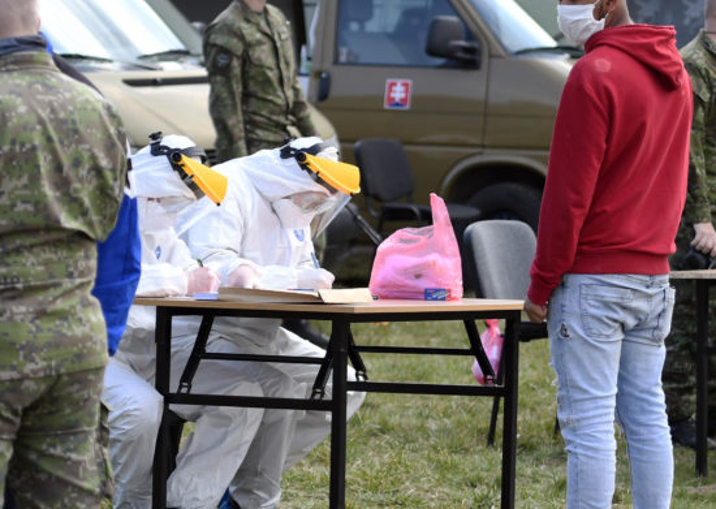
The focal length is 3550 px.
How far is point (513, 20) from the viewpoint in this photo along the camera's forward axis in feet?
69.3

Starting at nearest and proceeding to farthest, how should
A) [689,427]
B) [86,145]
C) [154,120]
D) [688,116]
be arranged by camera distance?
1. [86,145]
2. [688,116]
3. [689,427]
4. [154,120]

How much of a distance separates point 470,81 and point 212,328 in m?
9.32

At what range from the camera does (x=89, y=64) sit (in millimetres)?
18947

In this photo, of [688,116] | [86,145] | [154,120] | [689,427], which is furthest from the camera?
[154,120]

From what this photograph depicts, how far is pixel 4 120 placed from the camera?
283 inches

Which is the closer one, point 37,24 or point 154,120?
point 37,24

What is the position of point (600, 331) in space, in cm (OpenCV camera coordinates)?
(71, 22, 1032)

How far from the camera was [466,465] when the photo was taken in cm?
1452

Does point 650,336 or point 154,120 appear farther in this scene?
point 154,120

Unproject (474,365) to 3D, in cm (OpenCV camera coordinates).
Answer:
(60, 57, 1823)

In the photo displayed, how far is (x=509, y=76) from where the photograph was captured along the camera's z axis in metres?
20.9

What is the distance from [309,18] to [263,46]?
11.9 ft

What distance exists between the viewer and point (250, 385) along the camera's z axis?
1175 cm

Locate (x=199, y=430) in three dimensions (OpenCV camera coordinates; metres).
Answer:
(-0.52, 0.57, 11.61)

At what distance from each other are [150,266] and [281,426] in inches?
33.4

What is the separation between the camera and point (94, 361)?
7434 mm

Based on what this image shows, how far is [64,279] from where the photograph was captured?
7338 mm

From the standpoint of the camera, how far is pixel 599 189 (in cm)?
1028

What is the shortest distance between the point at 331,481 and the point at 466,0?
10.3 m

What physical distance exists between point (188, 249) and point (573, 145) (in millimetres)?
2069

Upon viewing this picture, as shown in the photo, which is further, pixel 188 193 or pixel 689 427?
pixel 689 427

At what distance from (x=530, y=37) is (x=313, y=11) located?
1759mm
